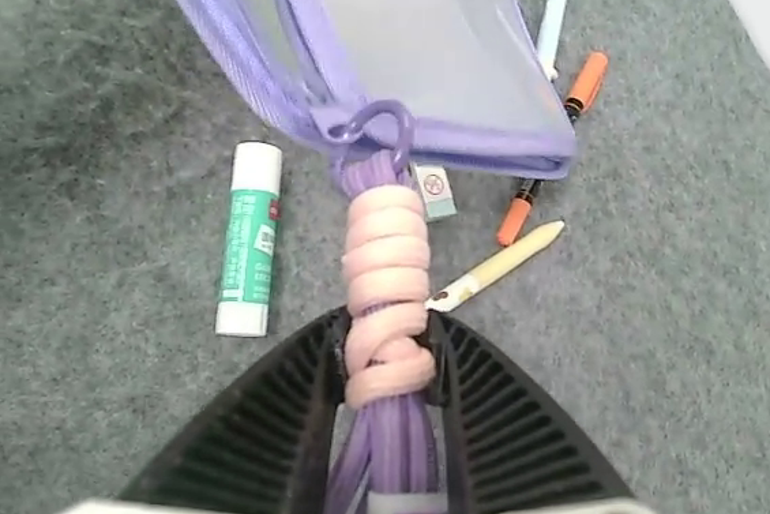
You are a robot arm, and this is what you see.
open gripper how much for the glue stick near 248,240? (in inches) 0.8 inches.
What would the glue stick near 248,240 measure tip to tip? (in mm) 81 millimeters.
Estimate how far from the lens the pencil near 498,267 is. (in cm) 31.1 centimeters.
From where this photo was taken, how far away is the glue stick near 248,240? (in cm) 25.0 centimeters.
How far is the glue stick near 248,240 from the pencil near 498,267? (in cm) 12.4 centimeters.
